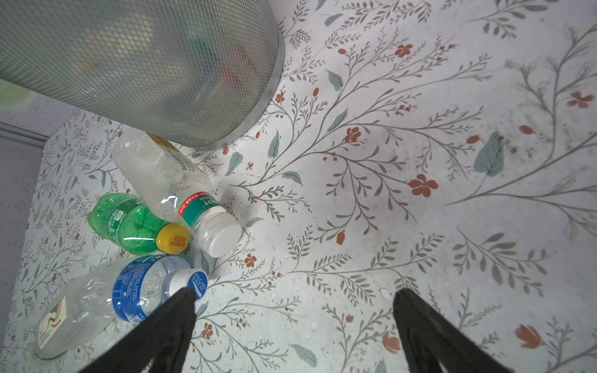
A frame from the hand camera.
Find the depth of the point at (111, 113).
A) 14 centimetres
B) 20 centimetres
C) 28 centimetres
B)

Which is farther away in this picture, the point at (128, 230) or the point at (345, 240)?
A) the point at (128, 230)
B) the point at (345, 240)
A)

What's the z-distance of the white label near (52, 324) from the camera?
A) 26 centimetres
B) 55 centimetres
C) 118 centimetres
A)

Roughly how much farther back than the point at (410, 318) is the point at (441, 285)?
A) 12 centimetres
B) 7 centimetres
B)

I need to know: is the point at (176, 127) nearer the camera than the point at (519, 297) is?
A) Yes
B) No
B)

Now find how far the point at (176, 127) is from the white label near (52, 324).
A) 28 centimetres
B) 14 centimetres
A)

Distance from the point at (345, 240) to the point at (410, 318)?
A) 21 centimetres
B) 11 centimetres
B)

